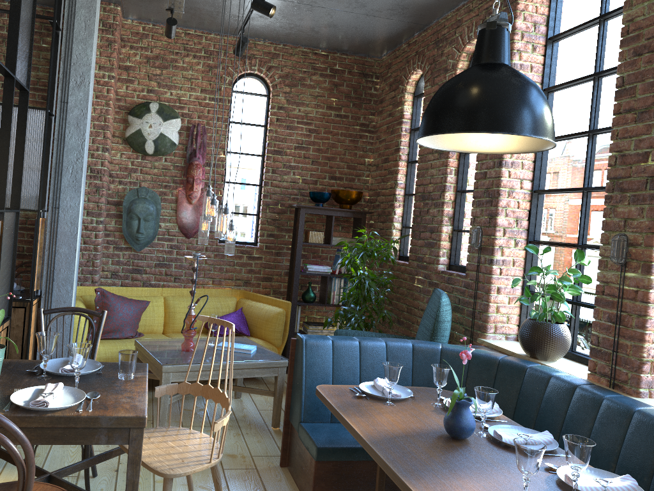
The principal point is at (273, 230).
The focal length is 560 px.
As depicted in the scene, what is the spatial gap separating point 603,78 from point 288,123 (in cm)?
308

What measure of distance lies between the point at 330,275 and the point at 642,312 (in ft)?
10.6

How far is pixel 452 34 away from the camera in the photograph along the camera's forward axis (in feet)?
14.9

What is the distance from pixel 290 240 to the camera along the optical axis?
5.88 meters

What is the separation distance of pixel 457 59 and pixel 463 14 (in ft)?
1.12

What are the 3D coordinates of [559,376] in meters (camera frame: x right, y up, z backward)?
(1.47, -0.75, -2.90)

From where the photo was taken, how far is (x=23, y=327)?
3.68m

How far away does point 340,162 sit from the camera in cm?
596

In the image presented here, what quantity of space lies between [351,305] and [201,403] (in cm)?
150

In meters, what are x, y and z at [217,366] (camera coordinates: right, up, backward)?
(-0.38, -0.91, -3.80)

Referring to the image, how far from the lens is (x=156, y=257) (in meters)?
5.58

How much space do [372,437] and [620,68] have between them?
7.27 ft

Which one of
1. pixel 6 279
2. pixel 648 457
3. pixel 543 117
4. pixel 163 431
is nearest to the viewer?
pixel 543 117

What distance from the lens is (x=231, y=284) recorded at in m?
5.75

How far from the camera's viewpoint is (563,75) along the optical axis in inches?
144

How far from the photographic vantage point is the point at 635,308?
8.66ft

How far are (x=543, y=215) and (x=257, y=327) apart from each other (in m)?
2.66

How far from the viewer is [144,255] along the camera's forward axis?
5557mm

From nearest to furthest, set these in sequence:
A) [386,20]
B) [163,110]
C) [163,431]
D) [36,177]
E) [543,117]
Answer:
[543,117] → [163,431] → [36,177] → [386,20] → [163,110]

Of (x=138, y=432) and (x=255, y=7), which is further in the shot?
(x=255, y=7)

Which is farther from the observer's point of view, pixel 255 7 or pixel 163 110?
pixel 163 110

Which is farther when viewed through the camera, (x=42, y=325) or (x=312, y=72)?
(x=312, y=72)

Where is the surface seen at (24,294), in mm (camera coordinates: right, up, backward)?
(-2014, -513, -4556)
